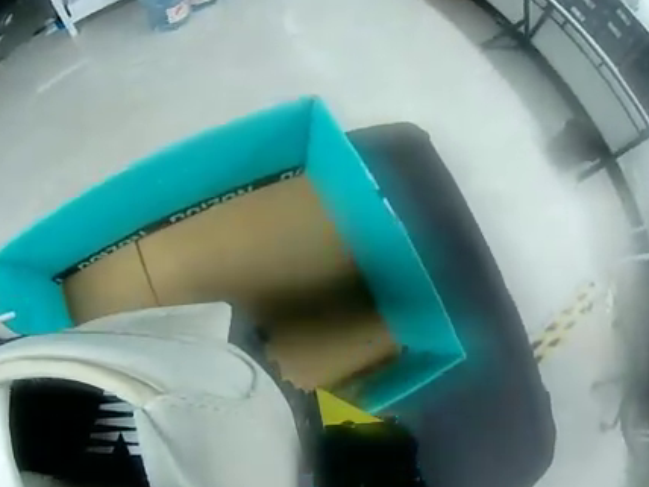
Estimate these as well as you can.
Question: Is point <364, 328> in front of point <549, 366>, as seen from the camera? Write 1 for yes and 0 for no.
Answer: 1

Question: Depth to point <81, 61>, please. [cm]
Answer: 136

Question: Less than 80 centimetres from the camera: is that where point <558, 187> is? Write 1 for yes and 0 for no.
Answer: 0

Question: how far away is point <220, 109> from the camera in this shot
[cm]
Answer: 135

